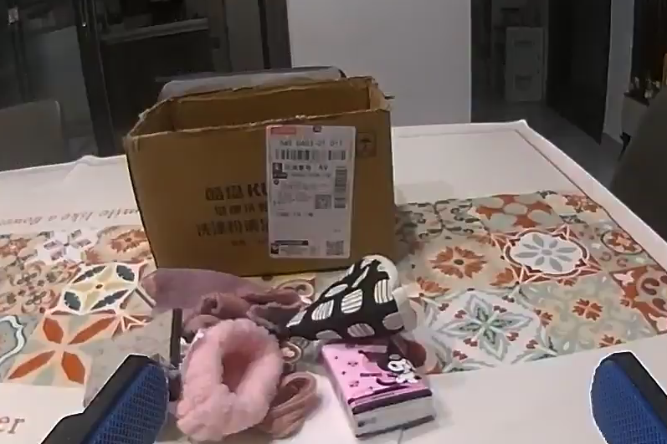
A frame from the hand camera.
Prompt: If each were laid down on its own shelf, which would need the shorter shelf, the fuzzy pink cloth at pixel column 234, row 364 or the cardboard box at pixel column 202, row 171?
Response: the fuzzy pink cloth

Prompt: Rotate the picture 90 degrees clockwise: which edge, top or bottom, is the cardboard box at pixel column 202, row 171 now closer to?
Response: top

Prompt: Which way should the cardboard box at pixel column 202, row 171 slide to reach the farther side edge of the photo, left or right?
Response: right

Prompt: If the fuzzy pink cloth at pixel column 234, row 364 were used as a stand-in for the size of the cardboard box at pixel column 202, row 171, would that underestimate or overestimate the size of the cardboard box at pixel column 202, row 171?
Response: underestimate

